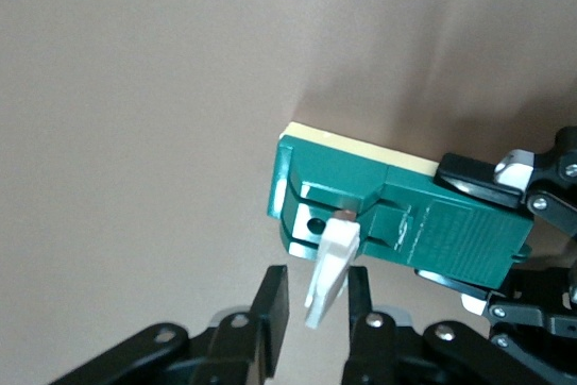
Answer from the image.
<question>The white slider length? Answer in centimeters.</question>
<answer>4.7 cm</answer>
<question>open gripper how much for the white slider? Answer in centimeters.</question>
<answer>1.2 cm</answer>
